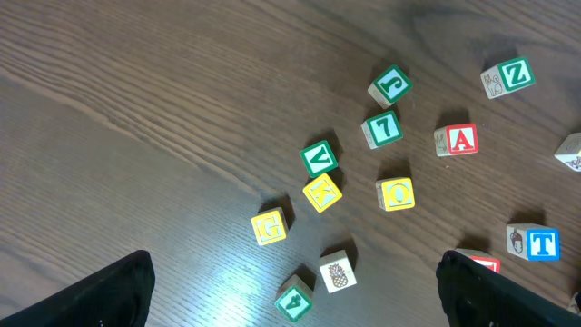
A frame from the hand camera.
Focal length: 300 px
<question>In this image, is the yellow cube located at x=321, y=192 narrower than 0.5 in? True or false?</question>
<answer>false</answer>
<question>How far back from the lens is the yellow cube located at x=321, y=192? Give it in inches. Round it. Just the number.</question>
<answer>12</answer>
